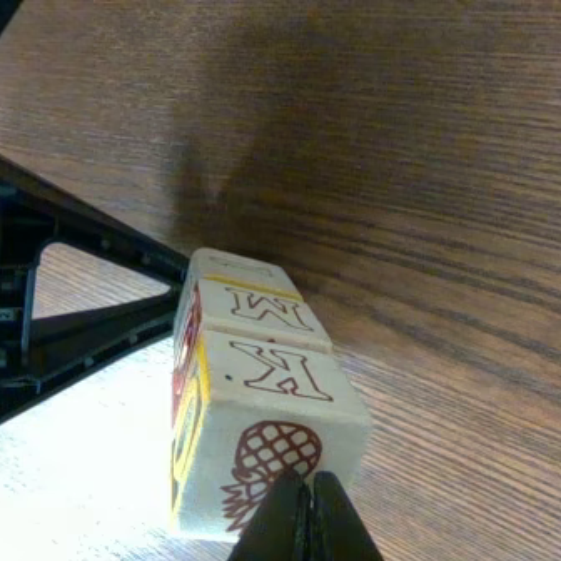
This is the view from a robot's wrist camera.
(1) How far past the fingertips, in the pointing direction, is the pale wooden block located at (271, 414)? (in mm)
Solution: 6 mm
